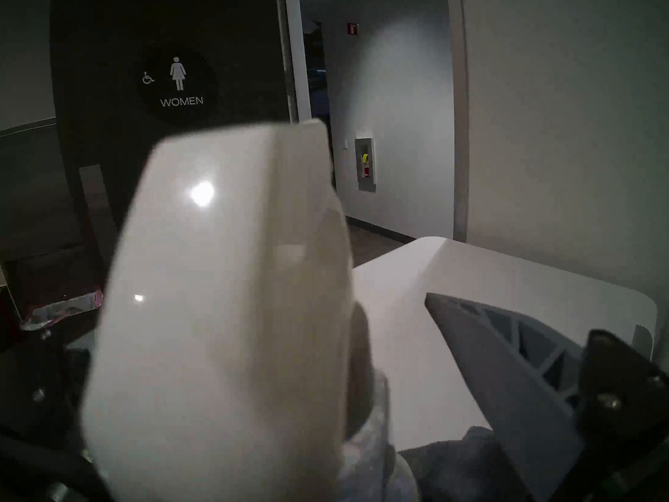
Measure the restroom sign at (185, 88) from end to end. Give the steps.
True size ≈ 31.8 cm
Opposite edges: (138, 62), (214, 105)
Size in pixels = √((214 − 138)² + (105 − 62)²) = 87 px
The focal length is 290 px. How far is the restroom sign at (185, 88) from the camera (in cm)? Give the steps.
Distance from the camera = focal length × true size / size in pixels = 290 × 31.8 / 87 = 106.0 cm
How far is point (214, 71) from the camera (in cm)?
111.0
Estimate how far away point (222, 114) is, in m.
1.162
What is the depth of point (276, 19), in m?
1.220
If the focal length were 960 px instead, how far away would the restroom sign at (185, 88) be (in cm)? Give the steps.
Distance from the camera = focal length × true size / size in pixels = 960 × 31.8 / 87 = 350.9 cm
